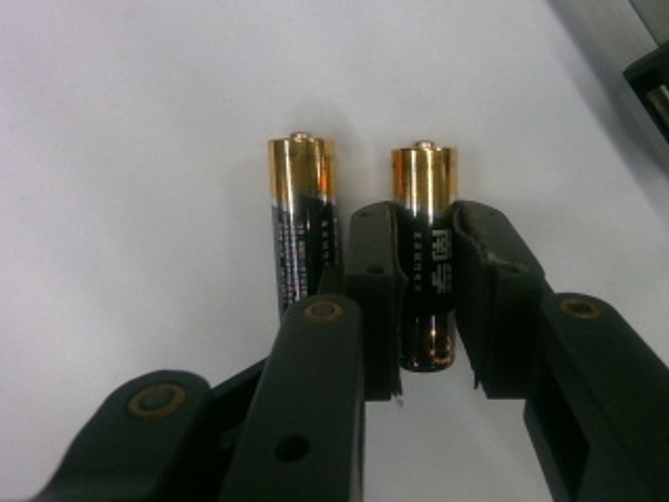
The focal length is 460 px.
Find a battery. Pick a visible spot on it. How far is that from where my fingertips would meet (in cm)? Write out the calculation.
Where the fingertips would meet: pixel (426, 277), depth ≈ 11.2 cm
Battery: pixel (300, 153), depth ≈ 9.4 cm
Forward = object depth - fingertip depth = 9.4 - 11.2 = -1.8 cm
Right of the fingertips ≈ -2.7 cm
Down from the fingertips ≈ -2.7 cm
Distance = sqrt(forward^2 + right^2 + down^2) = sqrt((-1.8)^2 + (-2.7)^2 + (-2.7)^2) = 4.2 cm
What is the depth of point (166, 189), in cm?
10.8
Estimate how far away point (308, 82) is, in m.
0.103
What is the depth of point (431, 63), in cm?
10.2
